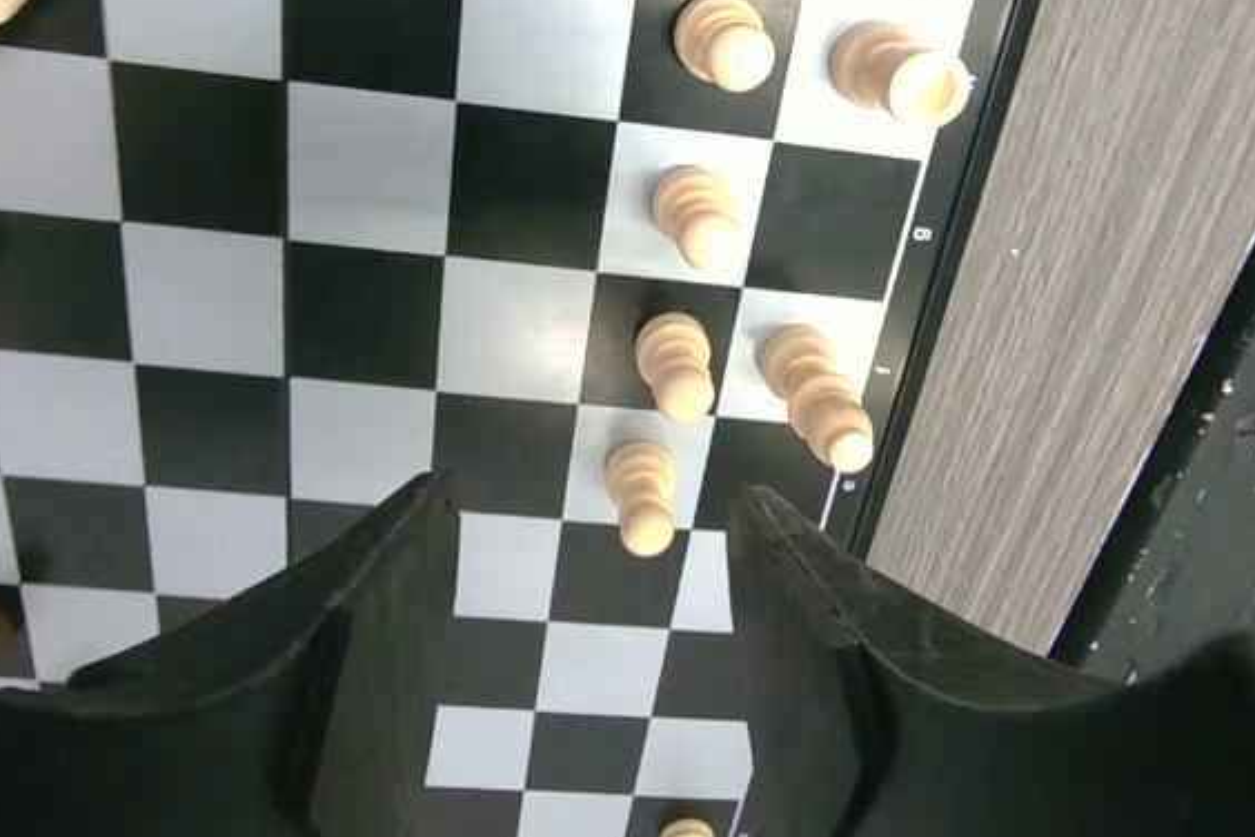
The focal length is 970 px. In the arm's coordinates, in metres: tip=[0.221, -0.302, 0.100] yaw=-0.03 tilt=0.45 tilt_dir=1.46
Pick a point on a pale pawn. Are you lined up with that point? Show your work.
Pale pawn: pixel (673, 341)
Spot straight below the gripper: (577, 334)
Gap right in the image ≈ 0.020 m
Gap up in the image ≈ 0.002 m
Image right, in the arm's axes = (cos(yaw), sin(yaw)) = (cos(-0.03), sin(-0.03)) = (1.000, -0.030)
Image up, in the arm's axes = (-sin(yaw), cos(yaw)) = (0.030, 1.000)
Move = gap right × image right + gap up × image up = 0.020 × (1.000, -0.030) + 0.002 × (0.030, 1.000) = (0.020, 0.001) m
Goal = tip + move = (0.221, -0.302) + (0.020, 0.001) = (0.241, -0.301) m
Length of the move = √(0.020² + 0.001²) = 0.02002 m
Lined up (within 0.02 m)? 0.02002 ≥ 0.02, so no
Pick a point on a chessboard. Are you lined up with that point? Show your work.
Chessboard: pixel (268, 179)
Spot straight below the gripper: (577, 334)
Gap right in the image ≈ -0.061 m
Gap up in the image ≈ 0.035 m
Image right, in the arm's axes = (cos(yaw), sin(yaw)) = (cos(-0.03), sin(-0.03)) = (1.000, -0.030)
Image up, in the arm's axes = (-sin(yaw), cos(yaw)) = (0.030, 1.000)
Move = gap right × image right + gap up × image up = -0.061 × (1.000, -0.030) + 0.035 × (0.030, 1.000) = (-0.060, 0.037) m
Goal = tip + move = (0.221, -0.302) + (-0.060, 0.037) = (0.161, -0.265) m
Length of the move = √((-0.060)² + 0.037²) = 0.070 m
Lined up (within 0.02 m)? 0.070 ≥ 0.02, so no
